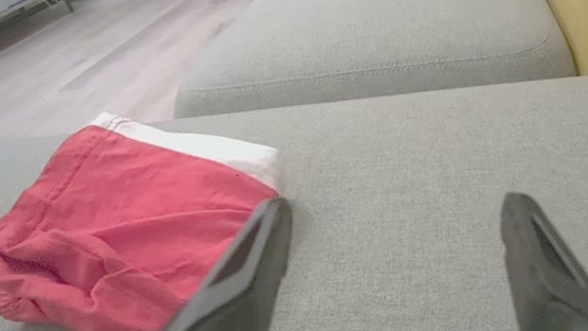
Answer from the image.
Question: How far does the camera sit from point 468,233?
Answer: 29.0 centimetres

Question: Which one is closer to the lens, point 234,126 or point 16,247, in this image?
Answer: Point 16,247

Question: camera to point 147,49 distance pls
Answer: 223.5 centimetres

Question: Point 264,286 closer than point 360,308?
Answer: Yes

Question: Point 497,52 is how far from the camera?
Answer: 61.7 centimetres

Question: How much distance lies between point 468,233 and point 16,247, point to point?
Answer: 23.7 centimetres

